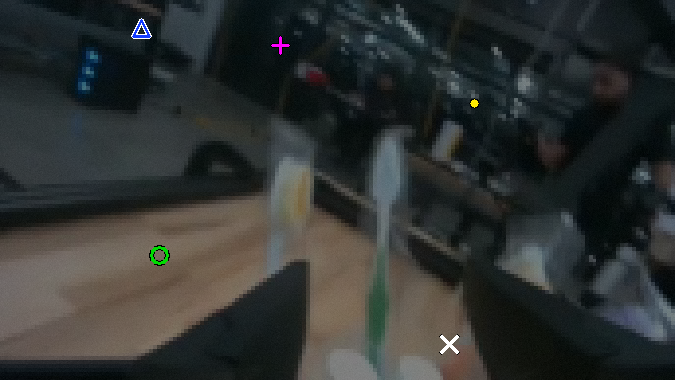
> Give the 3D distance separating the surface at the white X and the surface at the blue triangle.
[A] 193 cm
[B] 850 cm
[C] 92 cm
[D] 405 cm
[D]
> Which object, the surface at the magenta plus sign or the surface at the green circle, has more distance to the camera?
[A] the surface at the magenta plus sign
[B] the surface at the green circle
[A]
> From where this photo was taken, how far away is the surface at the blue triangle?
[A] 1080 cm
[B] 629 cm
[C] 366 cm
[C]
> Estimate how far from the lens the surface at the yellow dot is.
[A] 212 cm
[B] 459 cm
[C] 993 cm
[B]
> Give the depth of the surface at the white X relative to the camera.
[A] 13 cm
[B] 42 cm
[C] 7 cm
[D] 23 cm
[B]
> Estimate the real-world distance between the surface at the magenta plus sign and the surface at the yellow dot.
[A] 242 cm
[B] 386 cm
[A]
